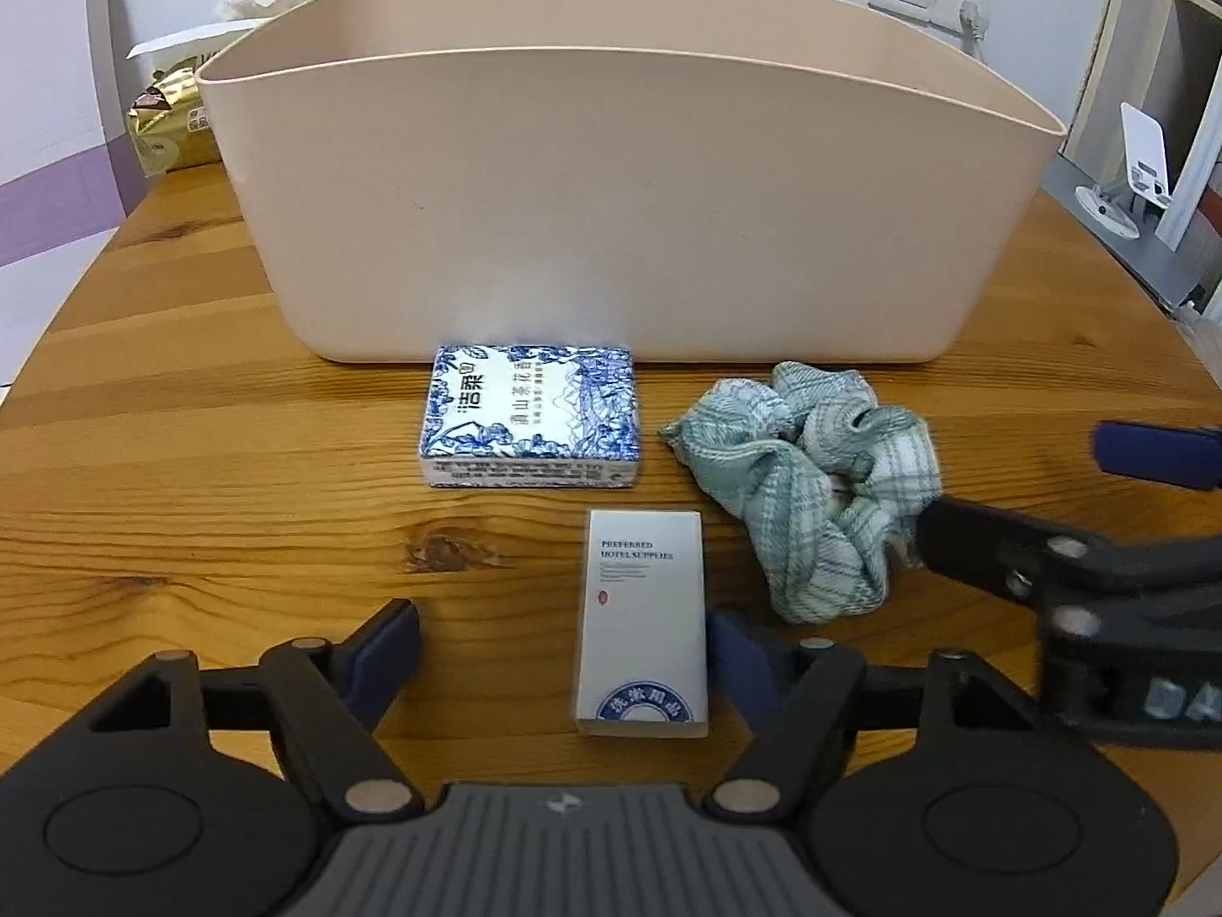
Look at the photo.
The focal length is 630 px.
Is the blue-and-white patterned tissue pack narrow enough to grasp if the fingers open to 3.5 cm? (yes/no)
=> no
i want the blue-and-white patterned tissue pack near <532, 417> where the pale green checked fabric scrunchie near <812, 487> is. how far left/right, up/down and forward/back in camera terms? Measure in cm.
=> right by 7.2 cm, then down by 1.9 cm, then back by 3.1 cm
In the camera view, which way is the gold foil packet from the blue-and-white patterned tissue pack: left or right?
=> left
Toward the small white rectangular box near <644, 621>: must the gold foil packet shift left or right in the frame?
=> right
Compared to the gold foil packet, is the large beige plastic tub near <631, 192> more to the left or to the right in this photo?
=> right
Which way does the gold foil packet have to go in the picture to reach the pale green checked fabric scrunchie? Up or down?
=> down
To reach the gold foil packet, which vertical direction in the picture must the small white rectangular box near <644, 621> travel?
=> up
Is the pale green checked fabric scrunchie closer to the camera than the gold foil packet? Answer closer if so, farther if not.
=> closer
